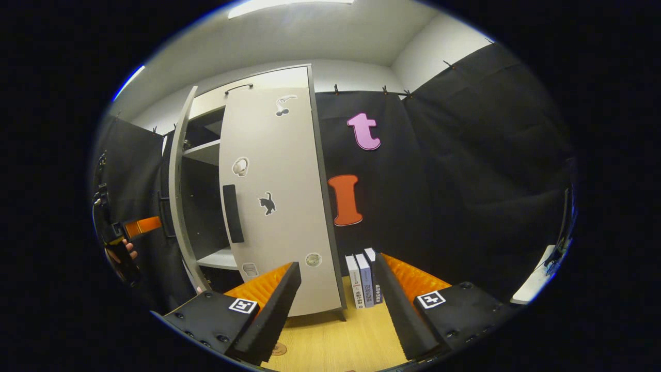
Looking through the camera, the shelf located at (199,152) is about 47.5 cm away.
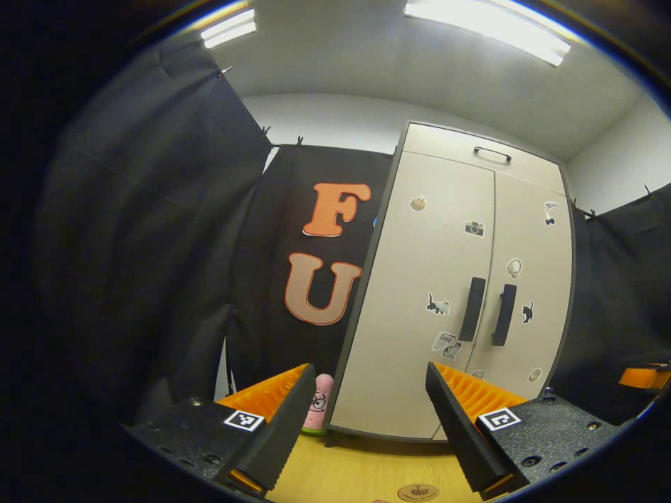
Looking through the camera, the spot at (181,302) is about 66.4 cm away.
